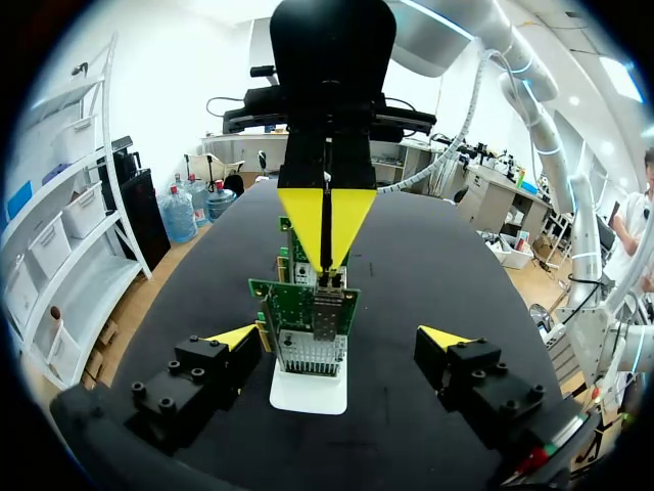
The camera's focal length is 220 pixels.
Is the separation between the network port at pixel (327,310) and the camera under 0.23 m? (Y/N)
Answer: Y
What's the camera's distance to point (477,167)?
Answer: about 1.732 m
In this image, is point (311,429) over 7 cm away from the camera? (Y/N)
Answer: Y
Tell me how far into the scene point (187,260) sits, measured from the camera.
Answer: about 0.330 m
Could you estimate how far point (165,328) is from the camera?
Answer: about 0.213 m
